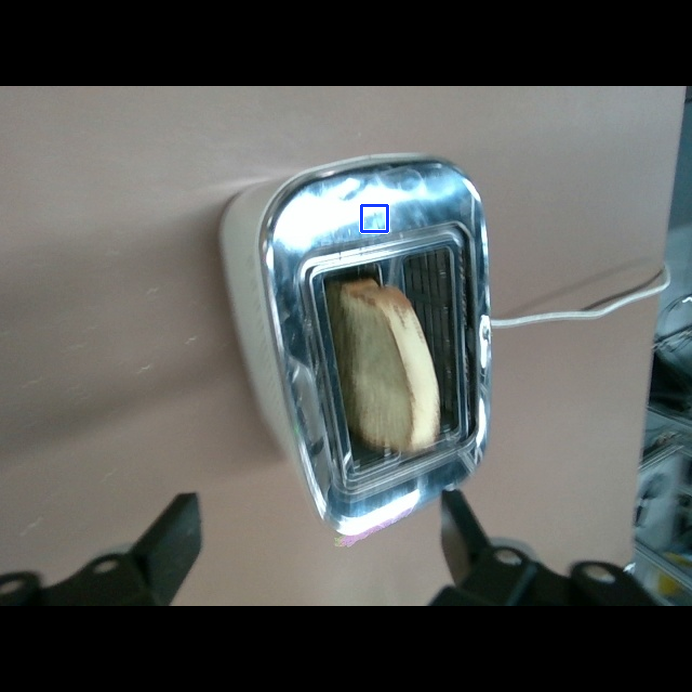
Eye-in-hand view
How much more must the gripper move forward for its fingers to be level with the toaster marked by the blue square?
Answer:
approximately 8cm
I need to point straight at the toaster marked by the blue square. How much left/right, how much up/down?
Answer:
3cm right / 12cm up
